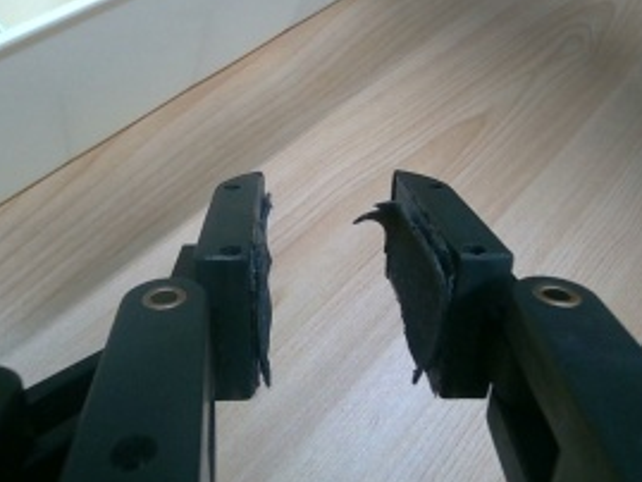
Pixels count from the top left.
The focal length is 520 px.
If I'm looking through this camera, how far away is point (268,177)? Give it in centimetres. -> approx. 20.7 cm
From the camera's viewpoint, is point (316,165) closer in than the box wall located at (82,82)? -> nope
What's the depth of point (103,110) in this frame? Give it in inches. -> approx. 6.6 in
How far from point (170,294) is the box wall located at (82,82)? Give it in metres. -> approx. 0.101 m
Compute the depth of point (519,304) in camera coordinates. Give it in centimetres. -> approx. 7.1 cm
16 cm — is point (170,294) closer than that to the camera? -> yep
